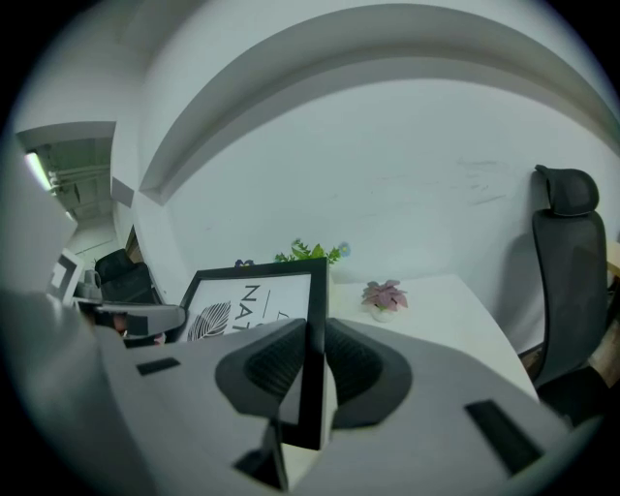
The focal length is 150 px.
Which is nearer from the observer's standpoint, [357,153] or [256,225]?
[357,153]

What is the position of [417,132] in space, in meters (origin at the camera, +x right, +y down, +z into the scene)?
(0.267, -0.298, 0.275)

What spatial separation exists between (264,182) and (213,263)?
530 millimetres

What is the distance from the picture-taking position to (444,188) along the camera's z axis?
0.297 m

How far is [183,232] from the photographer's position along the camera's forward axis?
2.366 feet

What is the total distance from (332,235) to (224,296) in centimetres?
34.6

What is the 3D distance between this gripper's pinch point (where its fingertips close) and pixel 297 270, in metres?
0.046

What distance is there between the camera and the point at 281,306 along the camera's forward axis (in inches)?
5.04

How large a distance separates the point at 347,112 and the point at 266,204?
0.376 m

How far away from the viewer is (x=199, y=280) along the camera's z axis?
164 mm

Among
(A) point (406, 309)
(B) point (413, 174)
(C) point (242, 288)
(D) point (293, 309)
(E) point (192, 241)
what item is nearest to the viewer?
(D) point (293, 309)

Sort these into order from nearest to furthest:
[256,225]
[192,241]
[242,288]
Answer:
1. [242,288]
2. [256,225]
3. [192,241]

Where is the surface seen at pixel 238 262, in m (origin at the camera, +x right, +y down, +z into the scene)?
(-0.221, 0.046, 0.398)

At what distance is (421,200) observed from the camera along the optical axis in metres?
0.328

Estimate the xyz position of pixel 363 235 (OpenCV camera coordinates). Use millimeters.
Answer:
(143, -30, 409)

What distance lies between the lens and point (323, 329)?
110 mm

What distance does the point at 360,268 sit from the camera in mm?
439

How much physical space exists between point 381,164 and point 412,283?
33.5cm

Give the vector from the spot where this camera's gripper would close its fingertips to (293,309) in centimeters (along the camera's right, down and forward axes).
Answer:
(-1.2, 0.4, 1.8)

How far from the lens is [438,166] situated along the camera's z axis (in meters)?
0.285

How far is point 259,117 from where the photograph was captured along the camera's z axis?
385 millimetres

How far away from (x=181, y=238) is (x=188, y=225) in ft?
0.546

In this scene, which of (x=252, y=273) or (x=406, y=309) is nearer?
(x=252, y=273)

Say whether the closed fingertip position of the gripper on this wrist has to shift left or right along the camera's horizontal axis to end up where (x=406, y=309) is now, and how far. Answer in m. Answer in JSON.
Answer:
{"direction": "right", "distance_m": 0.212}

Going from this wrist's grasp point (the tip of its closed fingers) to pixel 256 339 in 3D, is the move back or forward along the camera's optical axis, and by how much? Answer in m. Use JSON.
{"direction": "back", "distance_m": 0.034}

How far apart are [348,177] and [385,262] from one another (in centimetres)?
26.6

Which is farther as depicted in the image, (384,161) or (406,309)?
(384,161)
